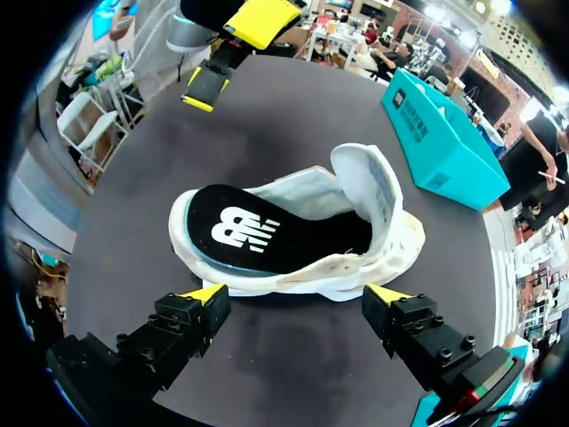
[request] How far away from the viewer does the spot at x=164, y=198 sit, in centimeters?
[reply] 22 centimeters
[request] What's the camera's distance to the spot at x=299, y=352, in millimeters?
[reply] 175 millimeters
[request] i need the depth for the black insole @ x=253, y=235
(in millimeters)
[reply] 137 millimeters
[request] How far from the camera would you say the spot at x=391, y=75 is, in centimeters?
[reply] 190 centimeters
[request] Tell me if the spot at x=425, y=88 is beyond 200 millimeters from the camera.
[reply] yes
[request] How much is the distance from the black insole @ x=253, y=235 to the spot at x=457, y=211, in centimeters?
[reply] 46 centimeters
